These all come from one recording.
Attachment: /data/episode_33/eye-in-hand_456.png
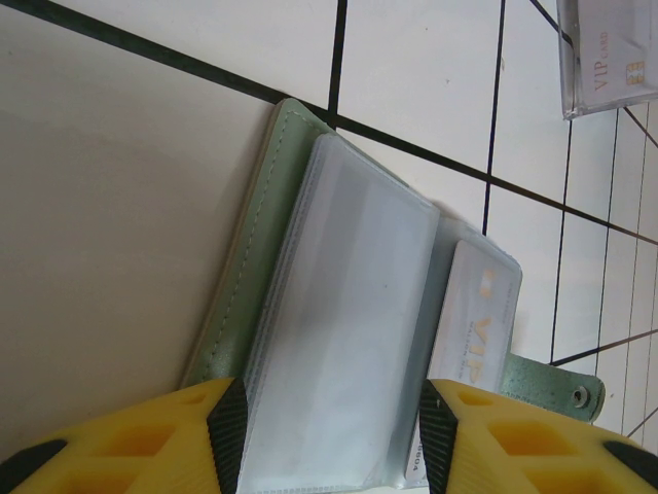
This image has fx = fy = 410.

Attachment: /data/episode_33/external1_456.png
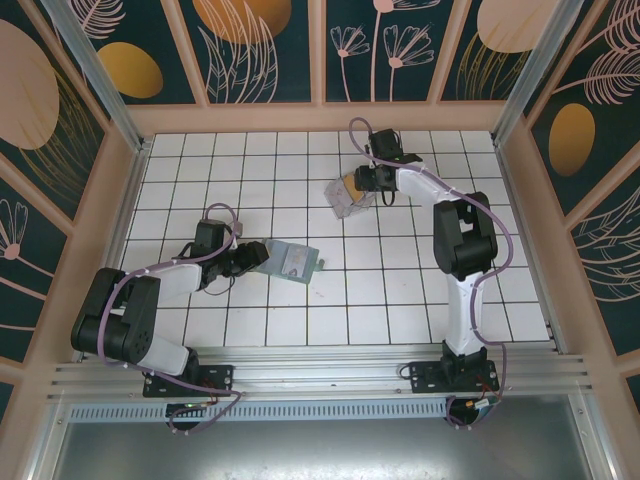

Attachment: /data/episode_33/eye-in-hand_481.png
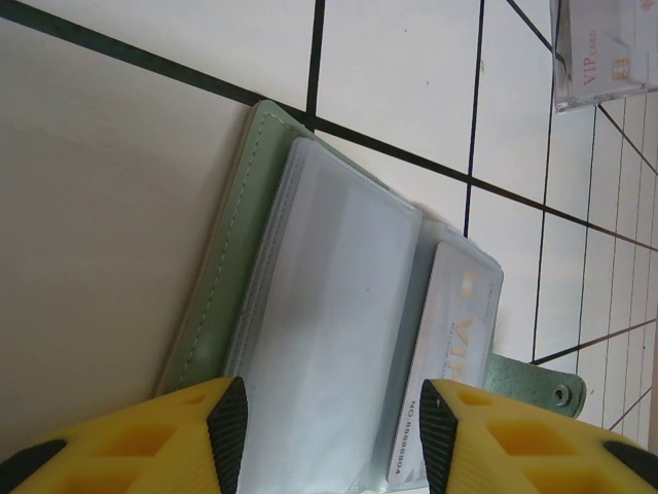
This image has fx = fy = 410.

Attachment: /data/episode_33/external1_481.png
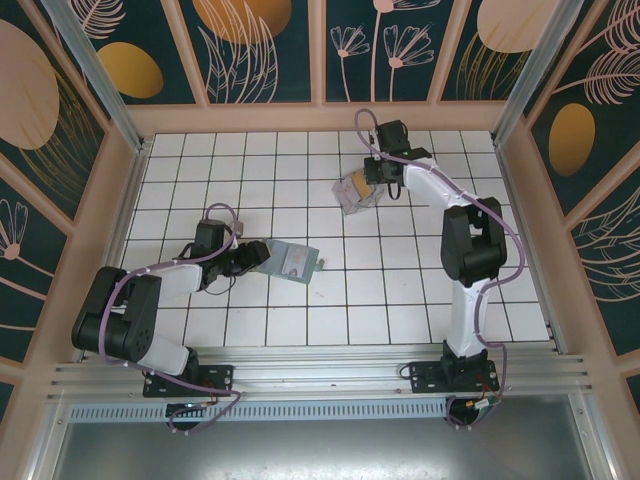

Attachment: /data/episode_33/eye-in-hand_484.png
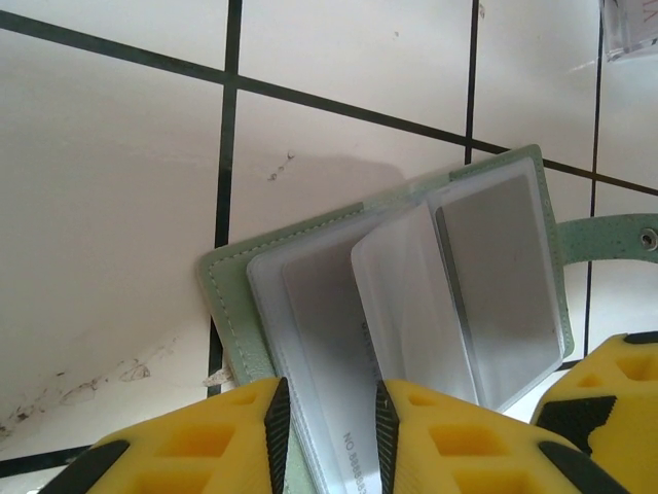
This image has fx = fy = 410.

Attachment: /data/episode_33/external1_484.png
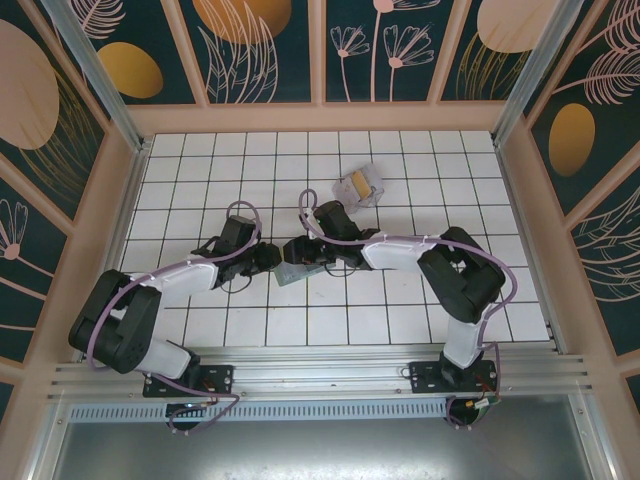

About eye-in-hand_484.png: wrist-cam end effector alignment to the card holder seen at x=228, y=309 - Left 3.0 centimeters; up 0.5 centimeters.
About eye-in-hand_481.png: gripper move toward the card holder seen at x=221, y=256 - Left 2.8 centimeters; up 2.6 centimeters; forward 2.0 centimeters.
